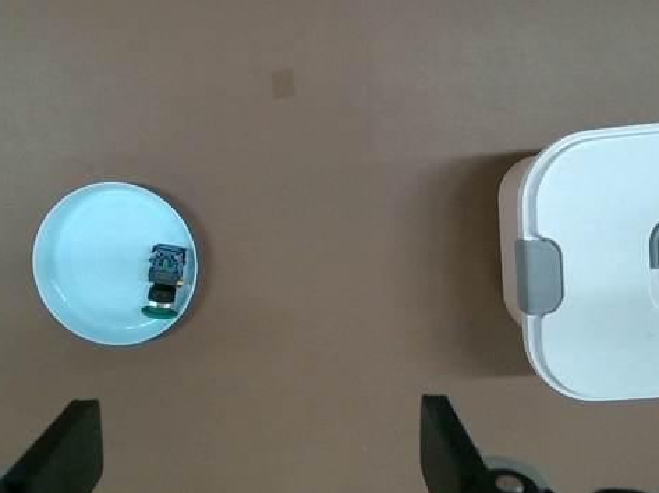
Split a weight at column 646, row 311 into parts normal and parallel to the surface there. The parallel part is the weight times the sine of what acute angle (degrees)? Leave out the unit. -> 1
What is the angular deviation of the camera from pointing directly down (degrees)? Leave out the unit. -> 11
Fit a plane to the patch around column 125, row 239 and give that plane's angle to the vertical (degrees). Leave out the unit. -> 90
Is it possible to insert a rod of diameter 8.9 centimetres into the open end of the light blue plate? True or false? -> true
